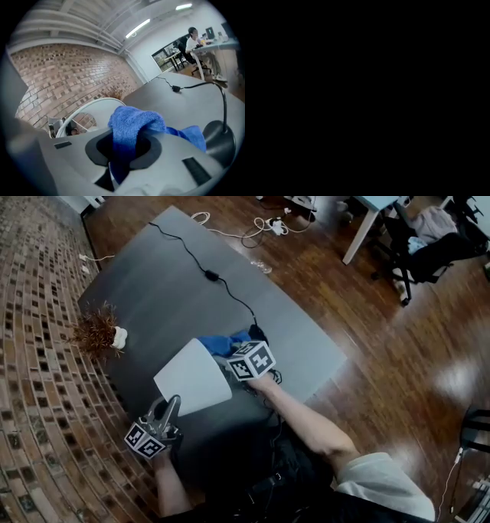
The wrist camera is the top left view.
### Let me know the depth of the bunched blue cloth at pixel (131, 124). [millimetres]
I'd estimate 70 mm.

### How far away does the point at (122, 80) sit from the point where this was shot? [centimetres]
Roughly 158 cm.

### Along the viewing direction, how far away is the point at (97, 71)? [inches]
Estimated at 39 in.

